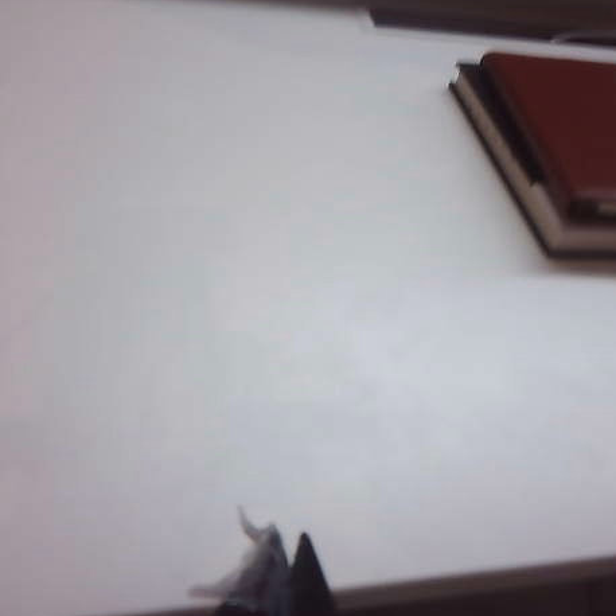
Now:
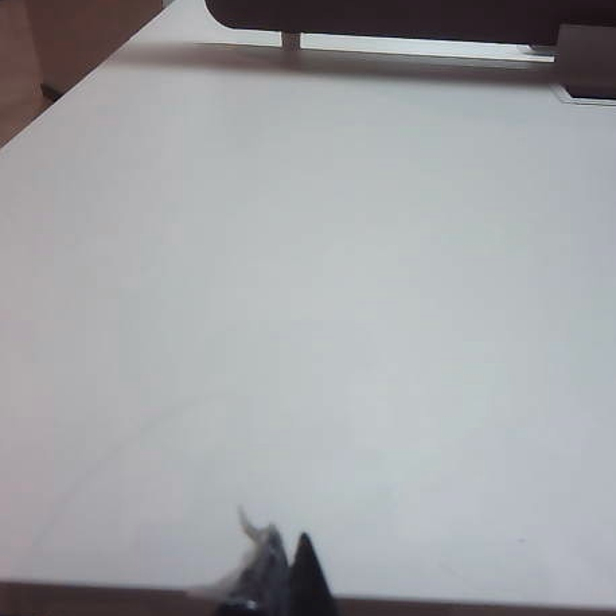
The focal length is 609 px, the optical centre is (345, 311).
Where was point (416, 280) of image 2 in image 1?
[187, 258]
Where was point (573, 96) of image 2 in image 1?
[376, 24]
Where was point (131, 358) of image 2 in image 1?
out of view
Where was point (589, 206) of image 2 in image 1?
[374, 161]
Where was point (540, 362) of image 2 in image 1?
[303, 346]
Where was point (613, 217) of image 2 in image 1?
[396, 173]
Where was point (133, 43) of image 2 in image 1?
out of view
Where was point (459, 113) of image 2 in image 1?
[255, 43]
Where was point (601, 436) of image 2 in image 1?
[350, 422]
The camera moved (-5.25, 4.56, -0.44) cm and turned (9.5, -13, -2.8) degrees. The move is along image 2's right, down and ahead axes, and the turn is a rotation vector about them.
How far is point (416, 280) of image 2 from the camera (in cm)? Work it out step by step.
Same point in image 1: (187, 258)
Lens distortion: small
Corrected for the turn = (187, 258) rotated by (-9.5, 13, 2.8) degrees = (329, 356)
Parallax in x = 329 - 416 = -87 px
Pixels from centre = 329 - 345 = -16 px
Depth = (focal length × move right - pixels from centre × move ahead) / parallax = (609 × (-5.25) - (-16) × (-0.44)) / (-87) = (-3197.25 - 7.04) / (-87) = -3204.29 / (-87) = 36.8 cm
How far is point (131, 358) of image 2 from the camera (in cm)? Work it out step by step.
Same point in image 1: out of view, so can't triangulate
Estimated depth ≈ 30.6 cm
